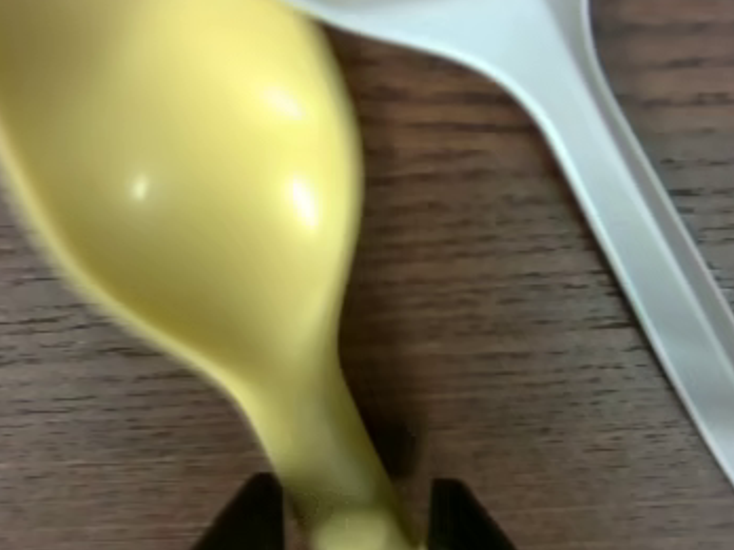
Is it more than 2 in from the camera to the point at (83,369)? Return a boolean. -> true
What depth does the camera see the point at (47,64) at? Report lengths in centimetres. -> Measured from the camera, the point at (47,64) is 6.7 cm away.
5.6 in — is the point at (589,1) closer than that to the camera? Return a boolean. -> true
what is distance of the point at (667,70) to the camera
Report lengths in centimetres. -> Looking through the camera, the point at (667,70) is about 7.5 cm away.
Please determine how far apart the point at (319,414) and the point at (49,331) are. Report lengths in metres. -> Straight-line distance, the point at (319,414) to the point at (49,331): 0.037 m.
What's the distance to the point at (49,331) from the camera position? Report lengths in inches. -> The point at (49,331) is at a depth of 3.5 in.
